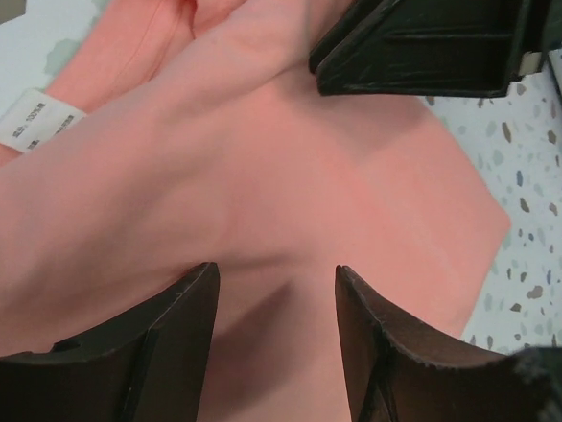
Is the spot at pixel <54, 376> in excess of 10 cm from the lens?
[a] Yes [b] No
b
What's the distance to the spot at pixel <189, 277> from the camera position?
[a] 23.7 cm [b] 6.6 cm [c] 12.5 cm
c
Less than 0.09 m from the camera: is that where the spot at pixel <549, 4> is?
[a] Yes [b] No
b
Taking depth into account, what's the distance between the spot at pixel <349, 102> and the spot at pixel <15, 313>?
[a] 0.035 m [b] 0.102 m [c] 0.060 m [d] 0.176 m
d
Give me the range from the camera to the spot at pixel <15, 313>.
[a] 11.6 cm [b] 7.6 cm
a
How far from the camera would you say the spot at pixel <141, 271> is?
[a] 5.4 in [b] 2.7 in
a
